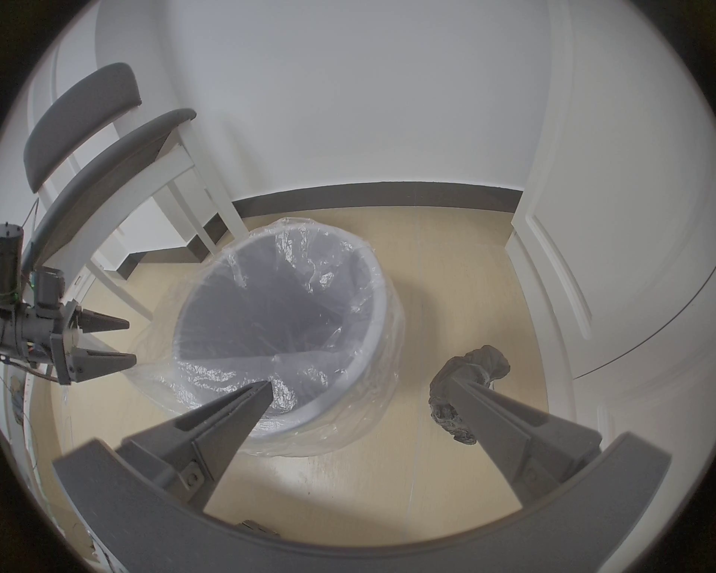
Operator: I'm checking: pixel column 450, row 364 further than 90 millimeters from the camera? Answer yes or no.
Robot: Yes.
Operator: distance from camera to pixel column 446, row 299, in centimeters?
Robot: 41.3
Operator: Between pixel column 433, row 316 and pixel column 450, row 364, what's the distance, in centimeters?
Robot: 19.1
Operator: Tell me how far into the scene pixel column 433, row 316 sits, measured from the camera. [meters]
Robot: 0.393
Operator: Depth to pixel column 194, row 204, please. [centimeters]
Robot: 57.2
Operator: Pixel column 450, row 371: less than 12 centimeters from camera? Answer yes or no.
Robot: No.
